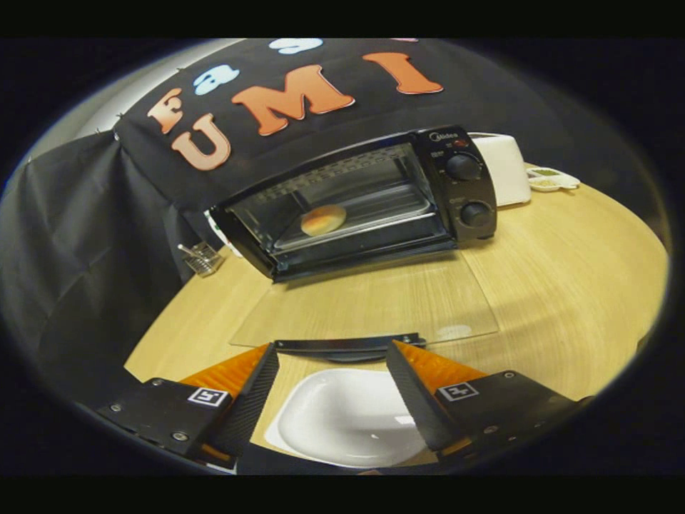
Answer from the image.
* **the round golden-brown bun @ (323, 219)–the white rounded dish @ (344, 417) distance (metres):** 0.290
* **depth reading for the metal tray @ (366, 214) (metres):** 0.328
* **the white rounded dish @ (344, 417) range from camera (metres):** 0.160
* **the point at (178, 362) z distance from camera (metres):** 0.329
